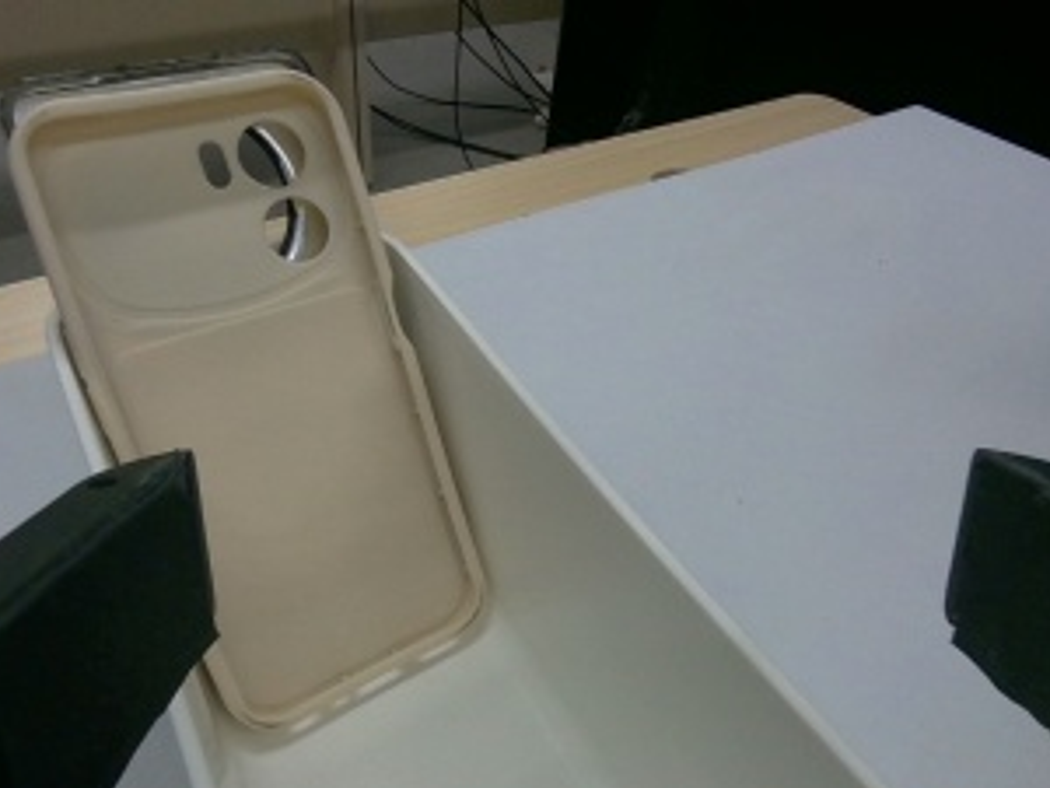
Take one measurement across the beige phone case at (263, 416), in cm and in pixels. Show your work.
True span ≈ 17.1 cm
Endpoints: (158, 85), (352, 692)
Span in pixels = √((352 - 158)² + (692 - 85)²) = 637 px
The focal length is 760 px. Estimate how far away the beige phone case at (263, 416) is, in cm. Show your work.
Depth = focal length × true span / span in pixels = 760 × 17.1 / 637 = 20.4 cm
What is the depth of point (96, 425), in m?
0.184
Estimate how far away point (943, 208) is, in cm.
48.6
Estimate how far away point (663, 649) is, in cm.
16.3
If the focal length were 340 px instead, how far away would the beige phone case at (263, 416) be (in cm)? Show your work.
Depth = focal length × true span / span in pixels = 340 × 17.1 / 637 = 9.1 cm
